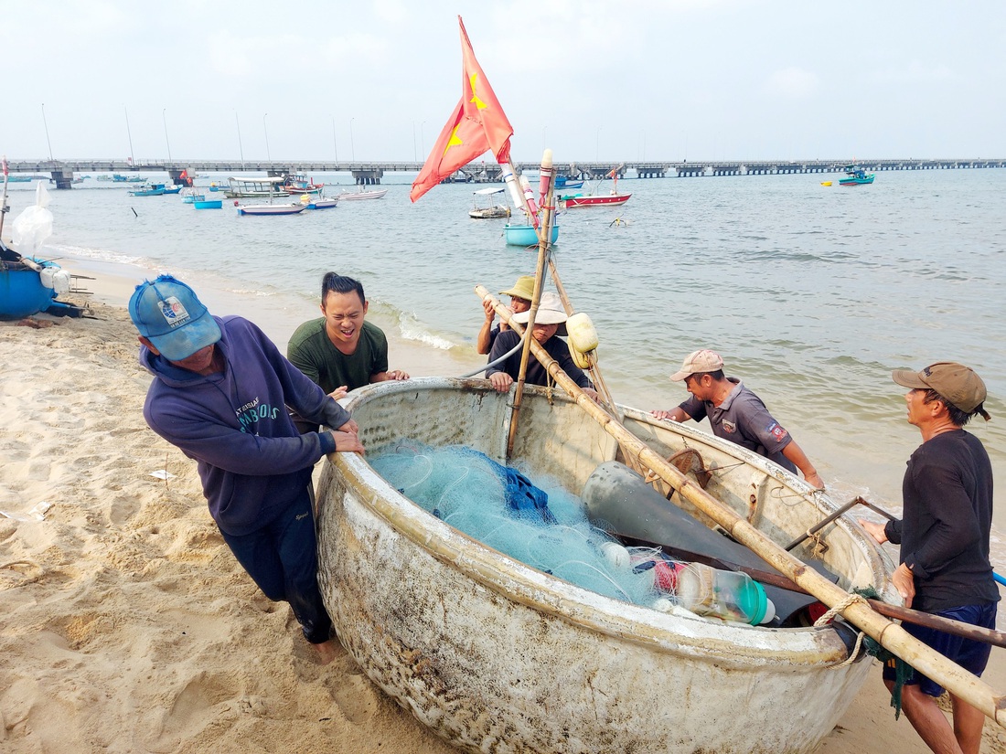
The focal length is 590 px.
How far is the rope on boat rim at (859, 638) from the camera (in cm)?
179.0
